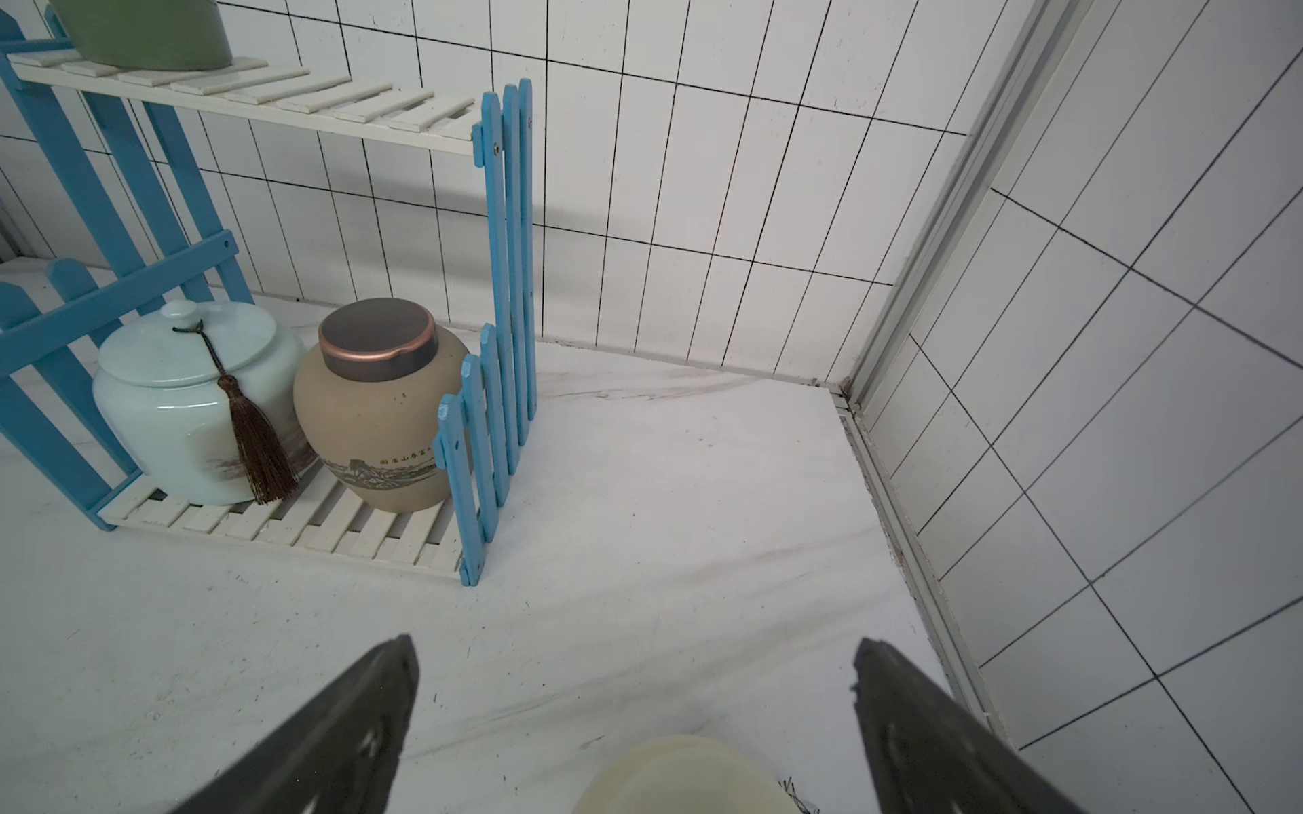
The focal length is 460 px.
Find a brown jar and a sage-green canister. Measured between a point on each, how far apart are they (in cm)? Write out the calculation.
Brown jar: at (382, 365), depth ≈ 29.4 cm
Sage-green canister: at (160, 35), depth ≈ 27.1 cm
Difference in the image plane ≈ 21.9 cm
Depth difference = 29.4 - 27.1 = 2.3 cm
Total distance = √(difference in the image plane² + depth difference²) = √(21.9² + 2.3²) = 22.0 cm
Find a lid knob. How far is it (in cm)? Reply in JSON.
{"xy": [178, 312], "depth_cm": 30.7}
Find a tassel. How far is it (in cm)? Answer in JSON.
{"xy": [265, 459], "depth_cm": 32.7}
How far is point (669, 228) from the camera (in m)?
0.556
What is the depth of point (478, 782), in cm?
26.8
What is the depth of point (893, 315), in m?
0.572
